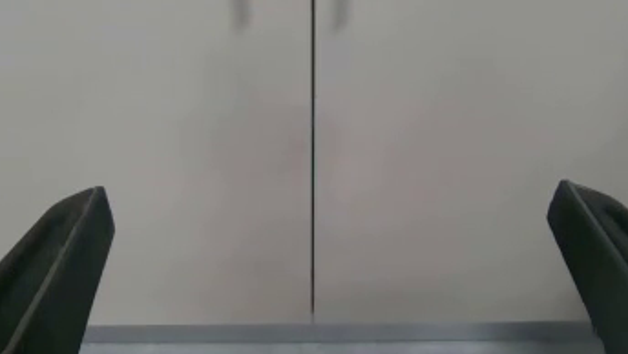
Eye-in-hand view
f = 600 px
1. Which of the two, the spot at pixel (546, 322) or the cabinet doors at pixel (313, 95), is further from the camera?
spot at pixel (546, 322)
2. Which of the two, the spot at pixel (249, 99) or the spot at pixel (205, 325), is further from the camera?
spot at pixel (205, 325)
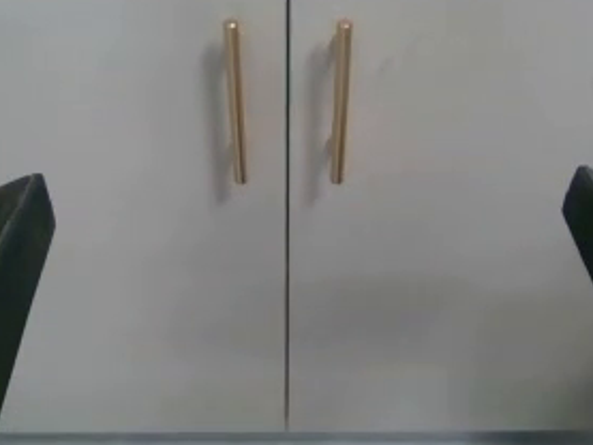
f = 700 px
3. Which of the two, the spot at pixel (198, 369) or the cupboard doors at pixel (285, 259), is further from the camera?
spot at pixel (198, 369)
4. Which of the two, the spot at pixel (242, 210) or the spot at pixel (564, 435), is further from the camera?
spot at pixel (564, 435)
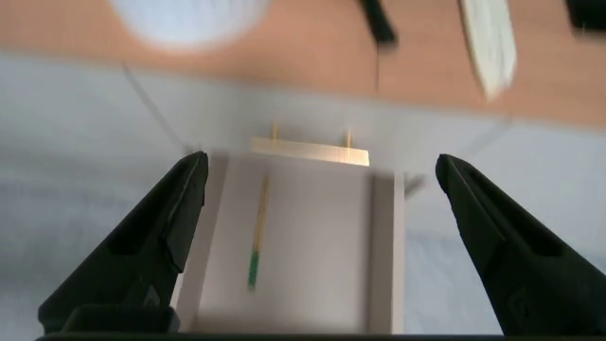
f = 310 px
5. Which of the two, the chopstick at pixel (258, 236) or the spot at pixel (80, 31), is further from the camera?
chopstick at pixel (258, 236)
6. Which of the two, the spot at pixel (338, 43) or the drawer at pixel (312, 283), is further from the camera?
drawer at pixel (312, 283)
